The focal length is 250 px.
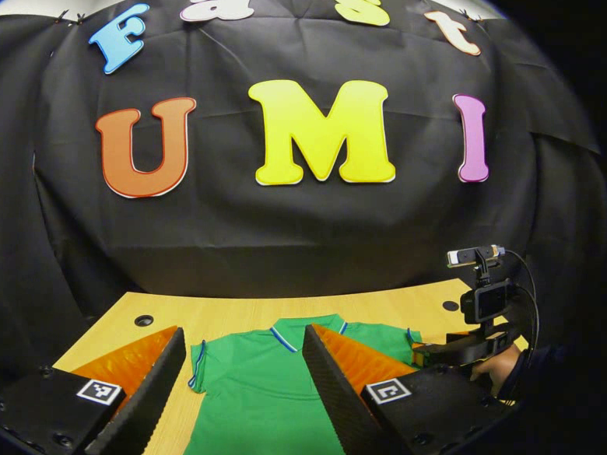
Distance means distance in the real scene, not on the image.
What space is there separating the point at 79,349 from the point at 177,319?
10.14 inches

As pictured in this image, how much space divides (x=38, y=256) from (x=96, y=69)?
2.268 feet

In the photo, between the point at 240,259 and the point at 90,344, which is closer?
the point at 90,344

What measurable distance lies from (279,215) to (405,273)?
0.407 meters

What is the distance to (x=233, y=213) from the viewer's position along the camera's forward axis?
1.846 ft

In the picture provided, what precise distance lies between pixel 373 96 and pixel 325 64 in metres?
0.154

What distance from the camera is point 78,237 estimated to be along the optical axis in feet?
1.628

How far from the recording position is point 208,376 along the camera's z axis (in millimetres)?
336

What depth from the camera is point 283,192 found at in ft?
1.859

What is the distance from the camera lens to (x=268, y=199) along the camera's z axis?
564 millimetres

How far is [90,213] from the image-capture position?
49.3 centimetres

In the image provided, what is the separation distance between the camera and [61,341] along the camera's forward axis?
421mm

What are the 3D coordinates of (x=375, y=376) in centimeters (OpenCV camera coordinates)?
(3.6, 7.2, 8.8)

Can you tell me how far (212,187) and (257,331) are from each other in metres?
0.384

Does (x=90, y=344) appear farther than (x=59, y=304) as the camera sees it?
No

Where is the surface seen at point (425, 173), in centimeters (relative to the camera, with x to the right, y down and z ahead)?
(33.5, -16.1, 60.2)

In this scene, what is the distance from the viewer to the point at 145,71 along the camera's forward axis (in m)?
0.461

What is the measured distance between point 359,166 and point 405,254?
294 mm

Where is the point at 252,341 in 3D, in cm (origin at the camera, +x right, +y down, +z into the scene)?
(-9.3, 26.4, 45.4)

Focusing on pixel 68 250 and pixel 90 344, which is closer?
pixel 90 344

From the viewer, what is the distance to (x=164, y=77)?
475mm
